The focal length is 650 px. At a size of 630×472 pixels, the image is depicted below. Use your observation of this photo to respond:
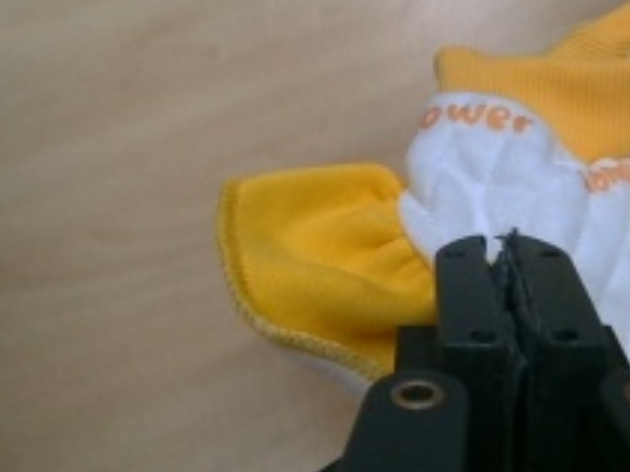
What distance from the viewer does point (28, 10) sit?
0.24m

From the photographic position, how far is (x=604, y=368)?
2.81 inches

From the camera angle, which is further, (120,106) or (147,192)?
(120,106)

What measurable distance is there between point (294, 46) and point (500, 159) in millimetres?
122

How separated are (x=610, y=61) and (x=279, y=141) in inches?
3.78

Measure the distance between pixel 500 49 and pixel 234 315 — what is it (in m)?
0.12

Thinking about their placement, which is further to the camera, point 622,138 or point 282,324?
point 622,138

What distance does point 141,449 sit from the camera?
0.15 m

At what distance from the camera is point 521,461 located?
0.259ft

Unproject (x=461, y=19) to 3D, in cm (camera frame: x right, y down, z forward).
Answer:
(5.0, -7.3, 21.6)

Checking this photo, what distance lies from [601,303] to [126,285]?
120 millimetres

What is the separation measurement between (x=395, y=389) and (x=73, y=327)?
0.12 metres

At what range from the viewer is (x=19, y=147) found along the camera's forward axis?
8.20 inches

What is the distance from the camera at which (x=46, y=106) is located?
0.710ft

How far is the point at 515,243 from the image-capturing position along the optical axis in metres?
0.10

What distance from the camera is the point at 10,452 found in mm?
156

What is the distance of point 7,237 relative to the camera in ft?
0.62

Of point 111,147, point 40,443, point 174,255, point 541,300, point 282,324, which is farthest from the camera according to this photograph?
point 111,147

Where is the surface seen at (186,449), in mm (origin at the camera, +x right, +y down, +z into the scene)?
(-28, 48, 150)

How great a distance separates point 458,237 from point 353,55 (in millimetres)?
123

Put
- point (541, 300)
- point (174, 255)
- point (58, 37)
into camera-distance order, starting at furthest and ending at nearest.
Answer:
point (58, 37) > point (174, 255) > point (541, 300)

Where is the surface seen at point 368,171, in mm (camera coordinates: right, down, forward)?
(10, -12, 117)
